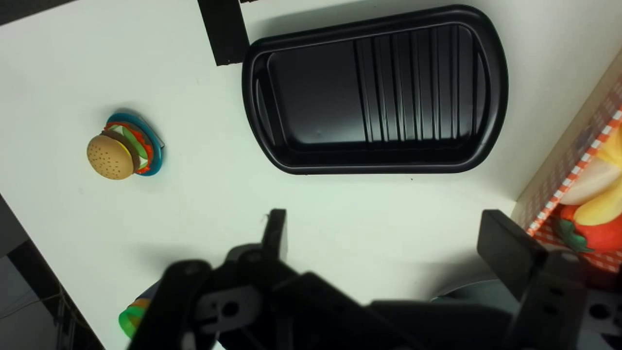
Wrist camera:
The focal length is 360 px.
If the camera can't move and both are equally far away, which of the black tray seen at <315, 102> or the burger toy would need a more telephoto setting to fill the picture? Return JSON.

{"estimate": "the burger toy"}

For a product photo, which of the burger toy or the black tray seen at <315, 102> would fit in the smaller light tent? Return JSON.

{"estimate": "the burger toy"}

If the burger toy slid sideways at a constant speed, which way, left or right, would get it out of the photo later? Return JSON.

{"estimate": "right"}

